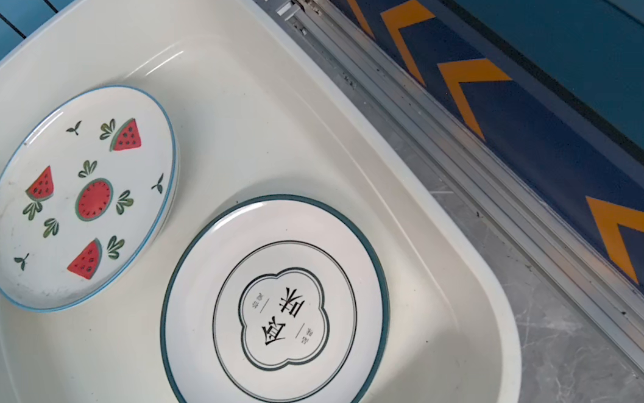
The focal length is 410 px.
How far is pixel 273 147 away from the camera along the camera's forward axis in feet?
1.27

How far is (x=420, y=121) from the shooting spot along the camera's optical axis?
42.0cm

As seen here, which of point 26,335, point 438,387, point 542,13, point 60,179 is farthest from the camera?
point 60,179

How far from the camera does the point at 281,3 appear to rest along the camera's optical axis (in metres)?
0.49

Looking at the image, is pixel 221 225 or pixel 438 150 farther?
pixel 438 150

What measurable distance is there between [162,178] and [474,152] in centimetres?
28.6

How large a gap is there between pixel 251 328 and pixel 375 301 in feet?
0.34

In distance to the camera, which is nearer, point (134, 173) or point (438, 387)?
point (438, 387)

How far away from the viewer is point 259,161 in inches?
15.15

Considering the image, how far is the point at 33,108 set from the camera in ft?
1.34

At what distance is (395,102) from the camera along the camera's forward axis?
1.429ft

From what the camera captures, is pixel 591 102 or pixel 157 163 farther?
pixel 157 163

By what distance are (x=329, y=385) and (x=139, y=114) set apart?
28.6 cm

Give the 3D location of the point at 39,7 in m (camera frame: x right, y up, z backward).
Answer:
(-0.260, 0.165, -0.390)

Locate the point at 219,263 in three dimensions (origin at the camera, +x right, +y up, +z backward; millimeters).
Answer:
(-87, -50, -344)

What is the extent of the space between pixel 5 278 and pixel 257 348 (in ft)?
0.77

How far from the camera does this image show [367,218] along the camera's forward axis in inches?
13.20

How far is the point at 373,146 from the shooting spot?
0.869ft

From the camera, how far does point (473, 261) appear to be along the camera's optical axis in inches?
8.79

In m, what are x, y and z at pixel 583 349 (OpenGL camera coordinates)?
(0.179, -0.095, -0.276)

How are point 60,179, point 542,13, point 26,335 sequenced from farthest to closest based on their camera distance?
1. point 60,179
2. point 26,335
3. point 542,13

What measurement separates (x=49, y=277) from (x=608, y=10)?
431 mm

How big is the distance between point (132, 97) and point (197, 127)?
0.06m
